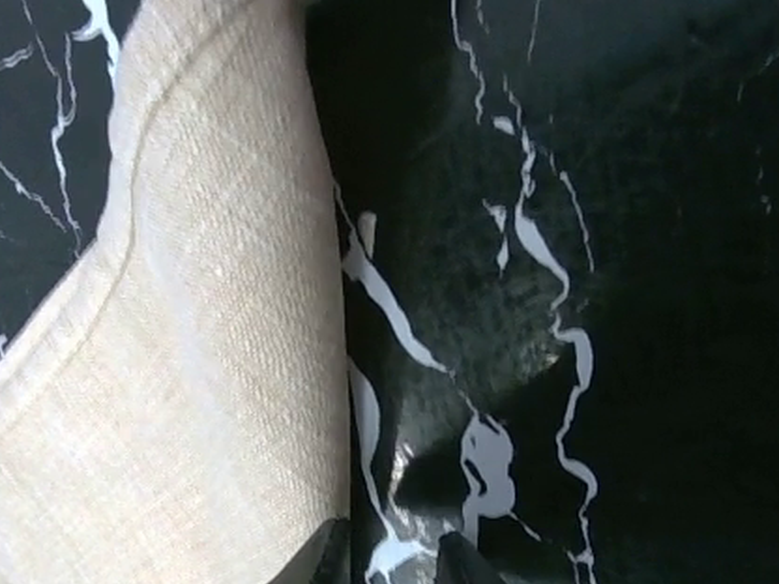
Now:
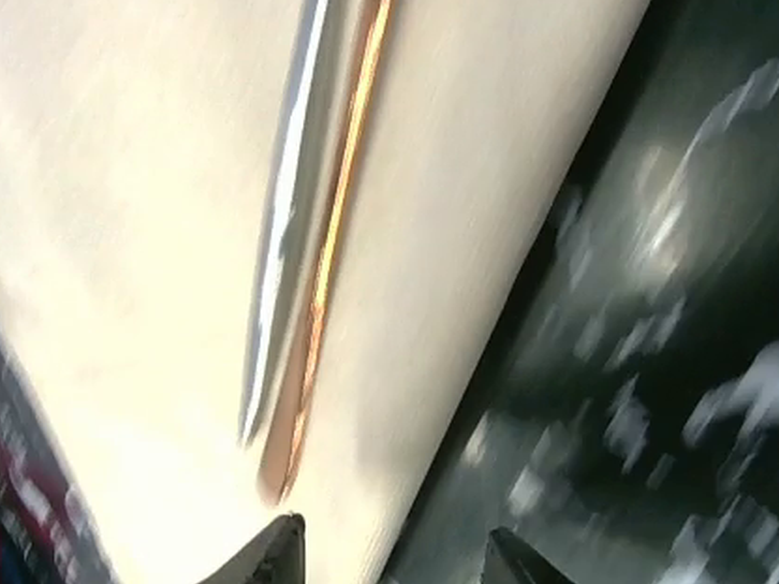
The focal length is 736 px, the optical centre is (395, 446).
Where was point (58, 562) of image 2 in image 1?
out of view
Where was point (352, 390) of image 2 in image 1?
out of view
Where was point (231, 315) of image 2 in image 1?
out of view
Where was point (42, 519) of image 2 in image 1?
out of view
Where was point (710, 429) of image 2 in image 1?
out of view
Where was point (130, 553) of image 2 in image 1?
out of view
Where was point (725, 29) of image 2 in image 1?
out of view
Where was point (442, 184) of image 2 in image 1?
out of view
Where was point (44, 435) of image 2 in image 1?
out of view
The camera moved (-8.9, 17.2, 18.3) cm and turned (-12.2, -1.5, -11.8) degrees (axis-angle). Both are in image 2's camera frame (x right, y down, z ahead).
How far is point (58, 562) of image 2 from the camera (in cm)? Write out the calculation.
Match in image 1: out of view, so can't triangulate
Estimated depth ≈ 37.5 cm
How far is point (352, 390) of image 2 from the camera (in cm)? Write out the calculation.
Match in image 1: out of view, so can't triangulate
Estimated depth ≈ 17.1 cm
